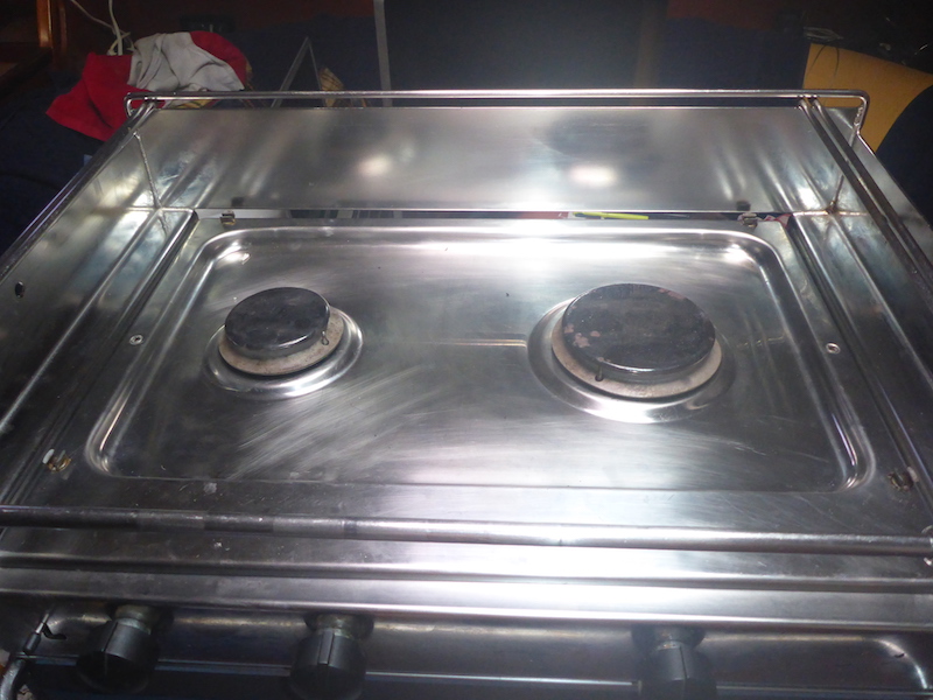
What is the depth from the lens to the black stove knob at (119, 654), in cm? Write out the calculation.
Edge pixels: (121, 605), (120, 693)
Real size parallel to the image plane ≈ 4.1 cm
Size in pixels = √((121 - 120)² + (693 - 605)²) = 88 px
Focal length ≈ 750 px
Depth = focal length × real size / size in pixels = 750 × 4.1 / 88 = 34.9 cm
